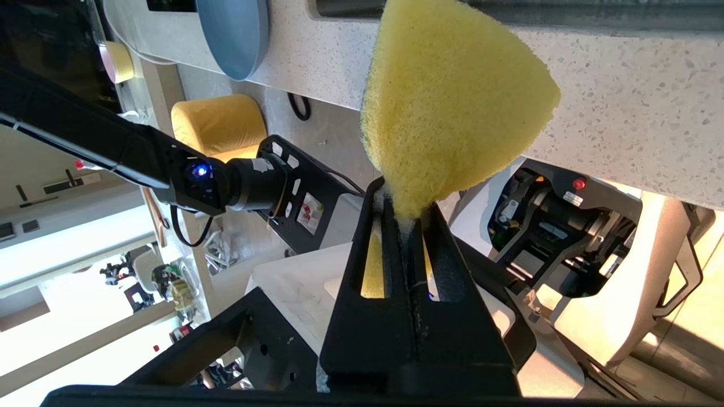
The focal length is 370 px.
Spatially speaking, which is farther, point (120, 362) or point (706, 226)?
point (120, 362)

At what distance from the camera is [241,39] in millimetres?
582

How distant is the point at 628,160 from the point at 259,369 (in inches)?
11.70

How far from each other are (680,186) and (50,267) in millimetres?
3926

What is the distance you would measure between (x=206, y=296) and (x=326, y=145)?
3.214ft

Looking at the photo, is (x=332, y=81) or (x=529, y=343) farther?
(x=332, y=81)

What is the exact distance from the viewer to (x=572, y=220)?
93.2cm

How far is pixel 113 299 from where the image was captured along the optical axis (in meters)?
3.66

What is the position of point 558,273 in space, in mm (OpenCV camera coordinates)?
(574, 206, 1065)

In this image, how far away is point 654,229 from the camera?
0.76 m

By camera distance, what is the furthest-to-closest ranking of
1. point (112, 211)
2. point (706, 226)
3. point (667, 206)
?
point (112, 211) > point (706, 226) > point (667, 206)

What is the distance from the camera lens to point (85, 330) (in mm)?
3381

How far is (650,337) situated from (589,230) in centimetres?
44.8

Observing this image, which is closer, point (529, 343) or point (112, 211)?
point (529, 343)

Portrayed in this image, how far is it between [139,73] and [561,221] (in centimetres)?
127.1

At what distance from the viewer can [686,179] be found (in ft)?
0.75

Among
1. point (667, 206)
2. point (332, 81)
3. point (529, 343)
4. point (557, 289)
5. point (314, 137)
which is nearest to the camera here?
point (529, 343)

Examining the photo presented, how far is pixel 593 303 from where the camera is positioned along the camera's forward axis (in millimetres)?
935

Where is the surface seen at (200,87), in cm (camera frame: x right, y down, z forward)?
(-138.5, -98.8, 310.0)

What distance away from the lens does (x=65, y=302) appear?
3.49m

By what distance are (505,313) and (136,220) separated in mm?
3519

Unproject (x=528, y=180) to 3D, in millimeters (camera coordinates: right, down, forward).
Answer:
(444, -64, 979)

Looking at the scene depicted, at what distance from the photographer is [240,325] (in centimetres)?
27.7
